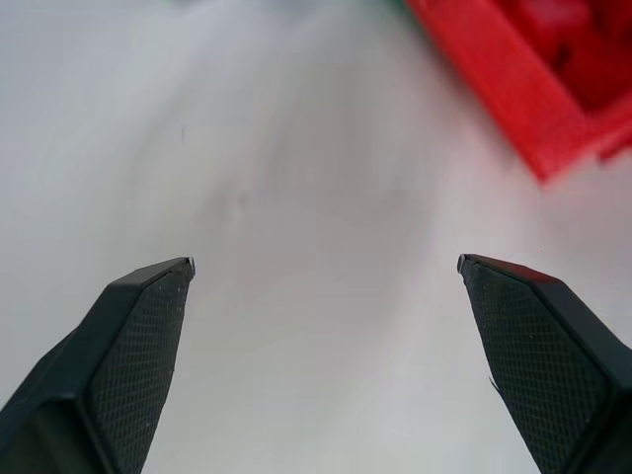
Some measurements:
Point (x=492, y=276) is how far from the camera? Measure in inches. 3.4 in
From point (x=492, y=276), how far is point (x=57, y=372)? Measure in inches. 3.4 in
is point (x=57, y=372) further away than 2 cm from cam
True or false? true
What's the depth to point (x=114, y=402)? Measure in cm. 6.2 cm
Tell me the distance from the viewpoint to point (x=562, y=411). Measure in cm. 6.4 cm
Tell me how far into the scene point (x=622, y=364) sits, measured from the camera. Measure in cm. 5.8 cm
